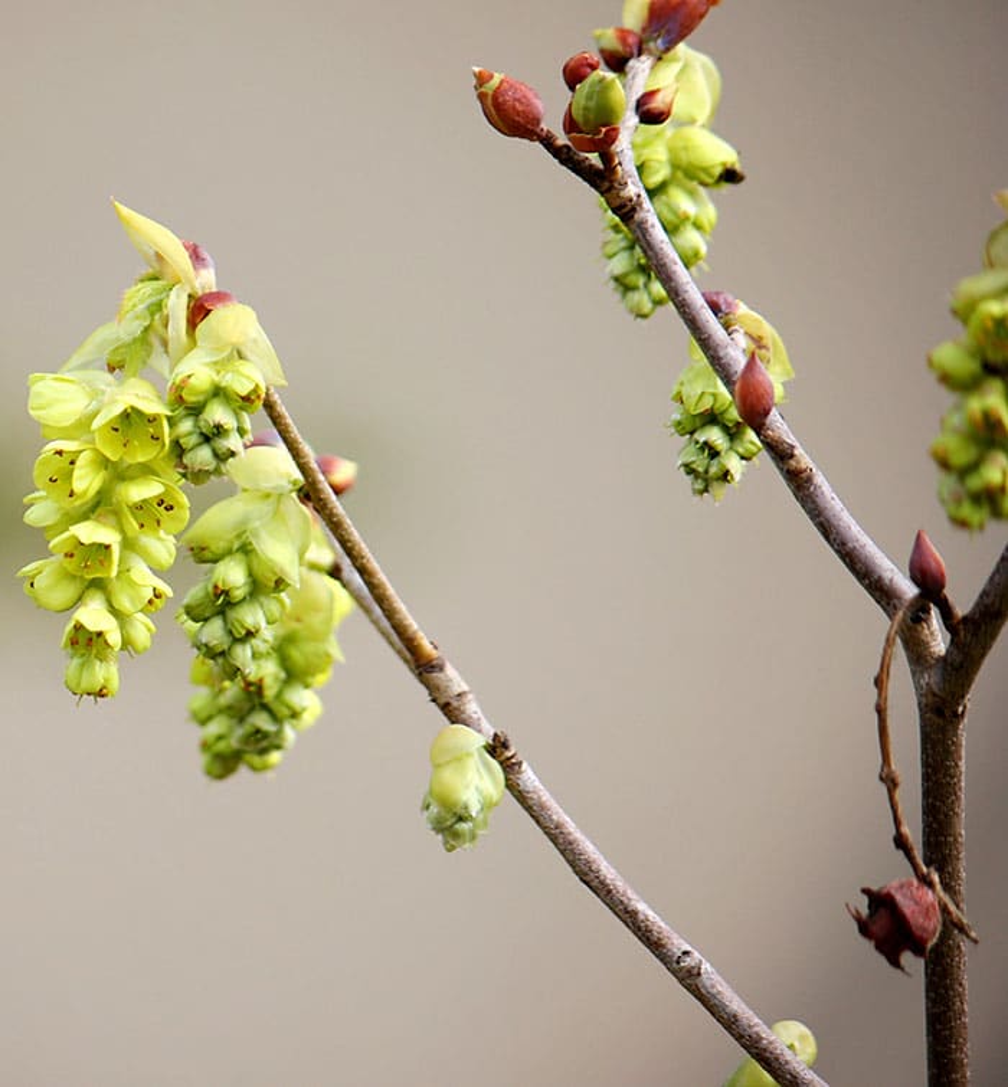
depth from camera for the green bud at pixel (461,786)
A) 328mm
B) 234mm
B) 234mm
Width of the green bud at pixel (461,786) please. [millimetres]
8mm
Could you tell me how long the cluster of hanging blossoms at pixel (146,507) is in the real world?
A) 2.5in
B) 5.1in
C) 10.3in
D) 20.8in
A) 2.5in
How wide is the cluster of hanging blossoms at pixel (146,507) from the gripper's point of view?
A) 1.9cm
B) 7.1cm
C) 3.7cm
C) 3.7cm
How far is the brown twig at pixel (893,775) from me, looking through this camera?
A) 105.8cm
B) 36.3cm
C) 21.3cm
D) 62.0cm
C) 21.3cm
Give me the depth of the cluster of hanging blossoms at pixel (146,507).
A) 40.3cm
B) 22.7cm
B) 22.7cm
